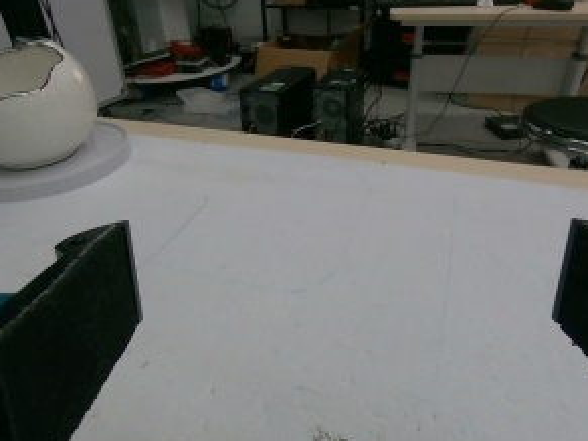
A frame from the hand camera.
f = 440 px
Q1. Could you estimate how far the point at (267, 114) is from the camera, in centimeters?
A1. 167.9 centimeters

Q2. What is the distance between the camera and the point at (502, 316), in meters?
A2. 0.253 meters

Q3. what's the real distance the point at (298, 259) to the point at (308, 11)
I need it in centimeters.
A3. 304.2 centimeters

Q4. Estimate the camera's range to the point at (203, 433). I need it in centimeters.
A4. 20.1 centimeters

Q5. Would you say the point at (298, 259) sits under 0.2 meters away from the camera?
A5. no

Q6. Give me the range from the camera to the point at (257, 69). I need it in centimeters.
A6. 267.4 centimeters

